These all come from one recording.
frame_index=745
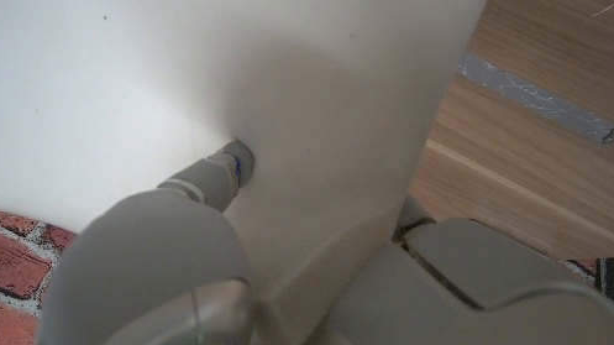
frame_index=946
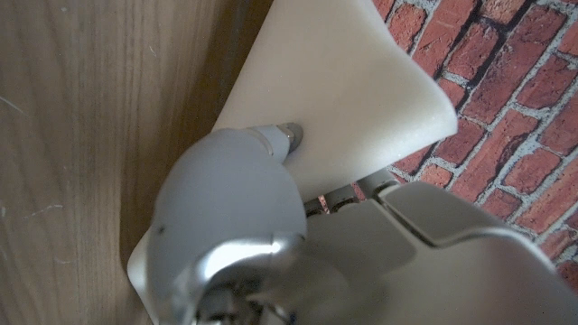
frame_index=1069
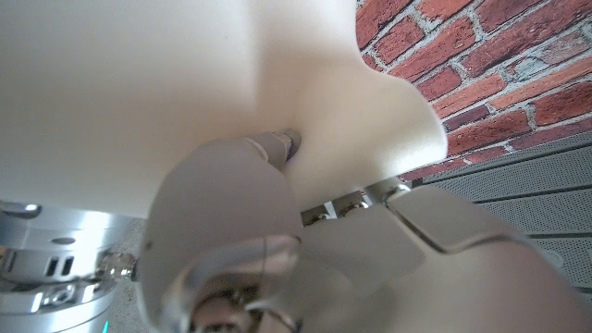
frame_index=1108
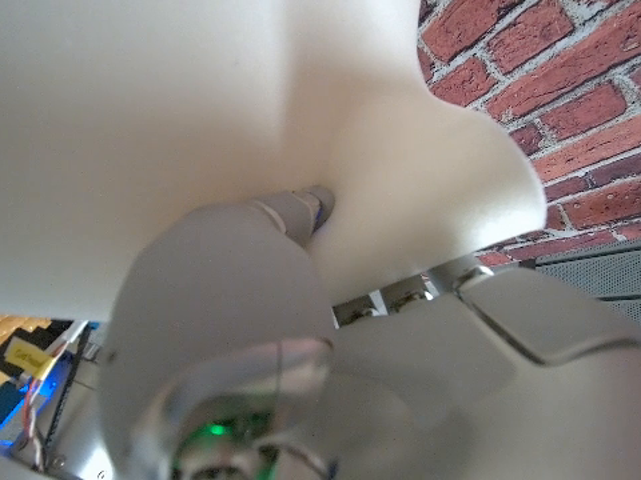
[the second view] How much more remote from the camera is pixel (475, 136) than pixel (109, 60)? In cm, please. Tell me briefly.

Depth-wise, pixel (475, 136) exceeds pixel (109, 60) by 27.6 centimeters.

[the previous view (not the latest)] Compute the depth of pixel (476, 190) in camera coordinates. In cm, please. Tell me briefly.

The camera sees pixel (476, 190) at a depth of 120.0 centimeters.

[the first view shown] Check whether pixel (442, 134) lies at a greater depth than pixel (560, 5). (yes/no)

Yes.

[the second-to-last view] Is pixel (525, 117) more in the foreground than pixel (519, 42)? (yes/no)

No.

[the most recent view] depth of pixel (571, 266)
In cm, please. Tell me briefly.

From the lens, pixel (571, 266) is about 124.1 centimeters away.

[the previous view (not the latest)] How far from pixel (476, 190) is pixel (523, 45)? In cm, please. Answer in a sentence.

Measured point to point, pixel (523, 45) and pixel (476, 190) are 111.5 centimeters apart.

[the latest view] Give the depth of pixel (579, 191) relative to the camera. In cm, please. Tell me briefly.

Pixel (579, 191) sits 52.7 centimeters from the camera.

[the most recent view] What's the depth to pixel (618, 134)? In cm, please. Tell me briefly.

Measured from the camera, pixel (618, 134) is 42.6 centimeters away.

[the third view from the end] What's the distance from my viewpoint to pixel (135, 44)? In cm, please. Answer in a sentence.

As far as I can tell, pixel (135, 44) is 14.9 centimeters from the camera.

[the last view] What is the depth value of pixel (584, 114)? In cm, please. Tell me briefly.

The z-distance from the camera to pixel (584, 114) is 42.2 centimeters.

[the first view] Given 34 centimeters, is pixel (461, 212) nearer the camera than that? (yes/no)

No.

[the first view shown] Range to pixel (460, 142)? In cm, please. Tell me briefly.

The z-distance from the camera to pixel (460, 142) is 33.5 centimeters.

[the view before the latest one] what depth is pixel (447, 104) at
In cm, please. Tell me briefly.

Pixel (447, 104) sits 49.0 centimeters from the camera.

